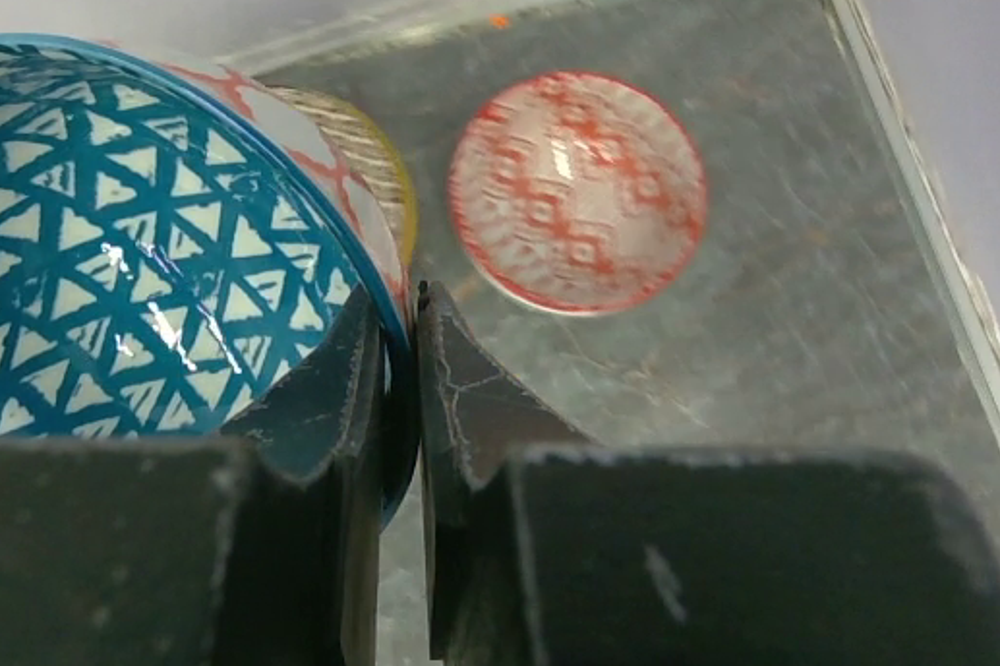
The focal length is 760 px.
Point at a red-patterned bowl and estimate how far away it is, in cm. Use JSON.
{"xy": [577, 175], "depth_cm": 40.4}
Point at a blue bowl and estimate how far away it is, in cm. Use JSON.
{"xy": [78, 258], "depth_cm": 17.2}
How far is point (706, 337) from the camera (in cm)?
40.9
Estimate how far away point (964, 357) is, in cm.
39.8
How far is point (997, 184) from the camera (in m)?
0.390
